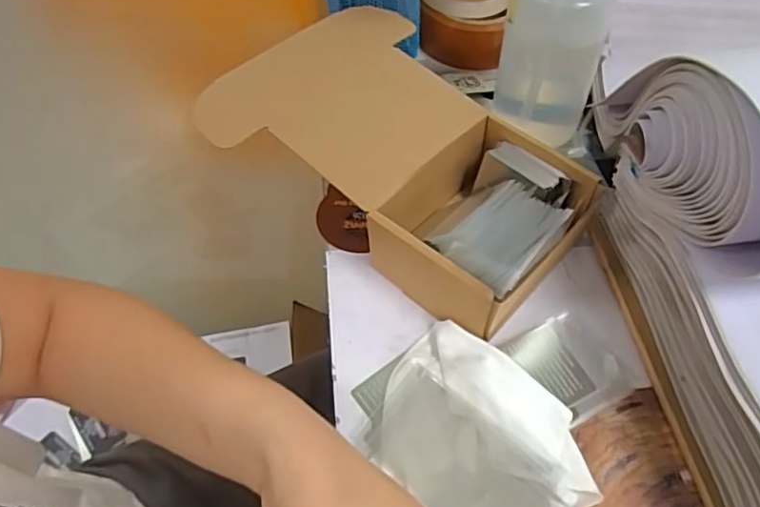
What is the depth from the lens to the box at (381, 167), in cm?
41.7
